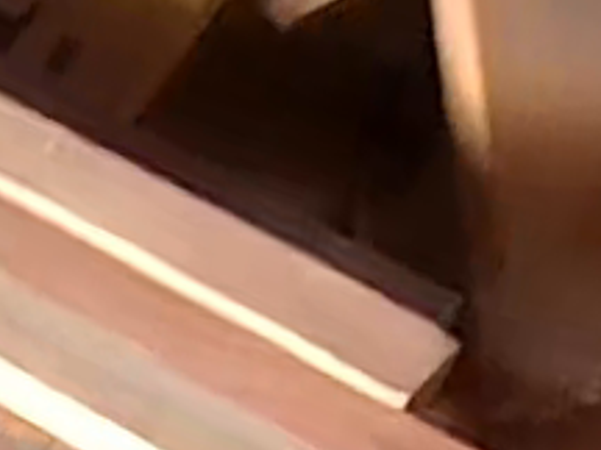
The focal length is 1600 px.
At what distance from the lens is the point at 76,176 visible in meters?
0.820

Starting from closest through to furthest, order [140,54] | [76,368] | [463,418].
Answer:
1. [76,368]
2. [463,418]
3. [140,54]

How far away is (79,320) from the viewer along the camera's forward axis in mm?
776

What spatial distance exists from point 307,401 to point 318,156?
59.6cm

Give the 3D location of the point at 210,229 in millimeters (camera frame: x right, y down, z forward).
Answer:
(-45, 2, 801)

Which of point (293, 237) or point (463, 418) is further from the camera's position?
point (463, 418)

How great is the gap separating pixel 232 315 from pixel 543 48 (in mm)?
440

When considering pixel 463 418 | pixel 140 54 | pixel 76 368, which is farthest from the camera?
pixel 140 54

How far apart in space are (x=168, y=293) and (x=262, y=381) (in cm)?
6.5

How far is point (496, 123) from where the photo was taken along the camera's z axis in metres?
1.141

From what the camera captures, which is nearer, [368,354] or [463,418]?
[368,354]

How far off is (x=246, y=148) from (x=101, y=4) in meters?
0.170

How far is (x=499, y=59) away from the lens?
1.117 meters

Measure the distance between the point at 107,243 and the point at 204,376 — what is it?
90 millimetres

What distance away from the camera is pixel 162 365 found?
2.493 feet

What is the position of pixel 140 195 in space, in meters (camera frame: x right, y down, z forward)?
(-0.081, -0.015, 0.812)

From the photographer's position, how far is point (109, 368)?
0.756 m

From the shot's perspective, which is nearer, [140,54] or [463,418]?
[463,418]

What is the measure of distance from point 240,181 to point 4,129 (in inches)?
20.76

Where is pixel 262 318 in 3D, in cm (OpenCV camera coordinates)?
(-1.8, 4.5, 77.8)

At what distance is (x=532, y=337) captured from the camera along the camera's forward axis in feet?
3.484

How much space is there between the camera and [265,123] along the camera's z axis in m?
1.324

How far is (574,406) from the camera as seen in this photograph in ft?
3.486
